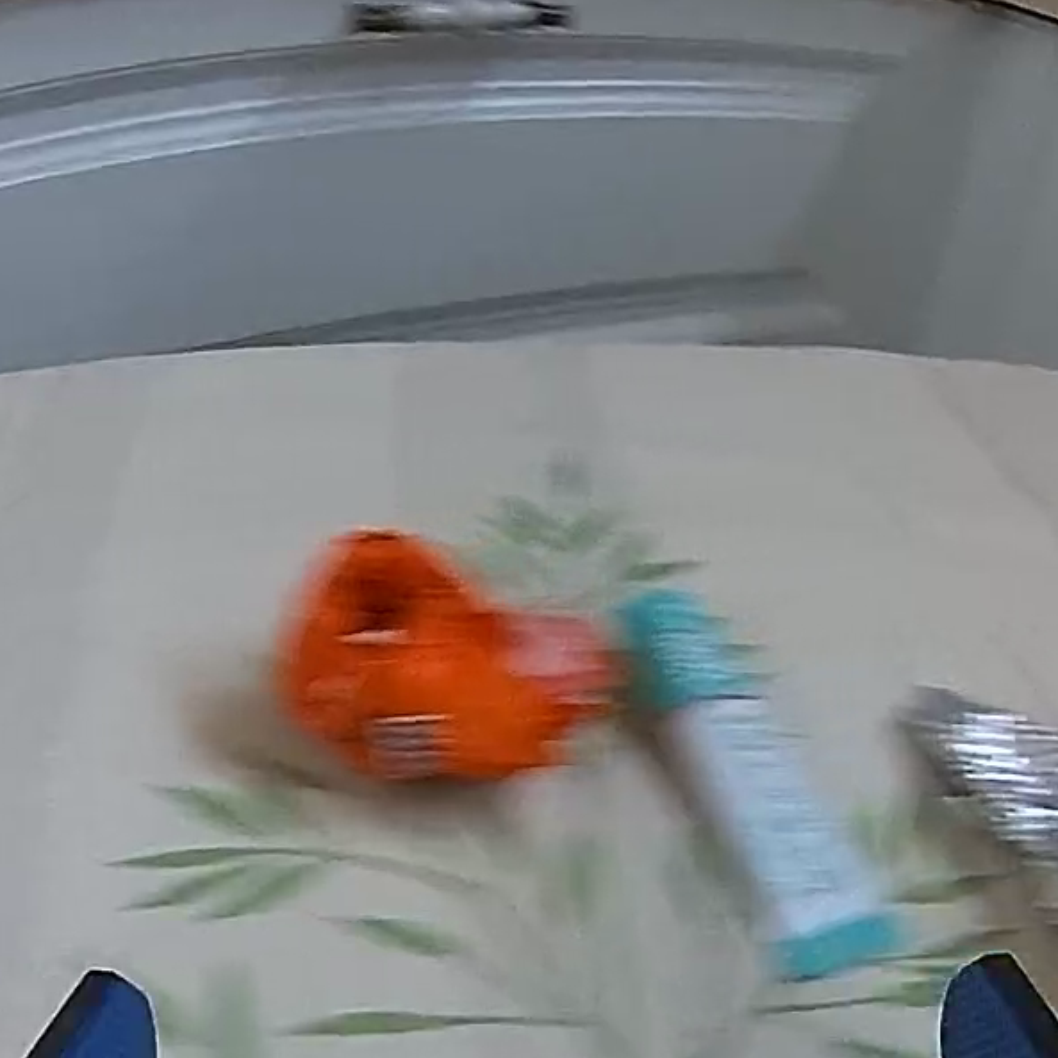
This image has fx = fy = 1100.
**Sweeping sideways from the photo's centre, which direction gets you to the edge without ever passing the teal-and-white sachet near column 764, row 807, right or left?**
left

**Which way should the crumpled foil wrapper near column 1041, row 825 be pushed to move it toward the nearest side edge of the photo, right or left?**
right

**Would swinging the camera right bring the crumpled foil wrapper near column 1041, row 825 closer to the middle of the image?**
yes

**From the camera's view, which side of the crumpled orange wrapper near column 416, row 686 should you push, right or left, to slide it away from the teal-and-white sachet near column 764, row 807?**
right

